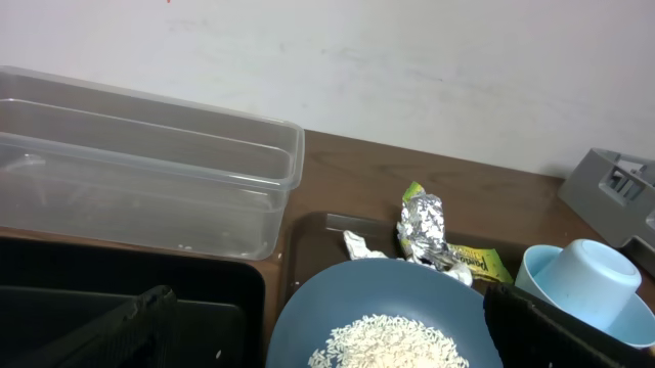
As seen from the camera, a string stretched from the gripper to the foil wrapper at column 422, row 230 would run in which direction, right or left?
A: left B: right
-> B: right
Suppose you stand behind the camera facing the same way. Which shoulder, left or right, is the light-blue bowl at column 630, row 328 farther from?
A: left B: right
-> A: left
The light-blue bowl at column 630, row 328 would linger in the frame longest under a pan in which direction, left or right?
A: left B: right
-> B: right
